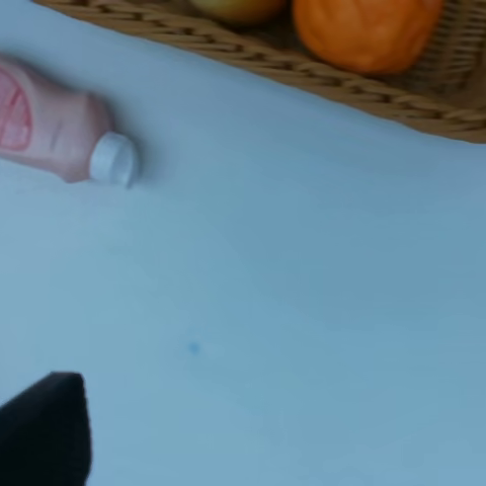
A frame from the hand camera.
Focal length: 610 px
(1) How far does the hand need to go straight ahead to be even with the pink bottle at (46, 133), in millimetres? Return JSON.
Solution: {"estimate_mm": 229}
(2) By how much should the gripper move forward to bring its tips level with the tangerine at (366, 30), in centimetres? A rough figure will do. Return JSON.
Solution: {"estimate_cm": 20}
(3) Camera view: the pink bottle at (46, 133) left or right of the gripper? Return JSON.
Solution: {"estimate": "left"}
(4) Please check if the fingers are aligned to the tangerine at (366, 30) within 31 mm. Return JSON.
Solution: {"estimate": false}
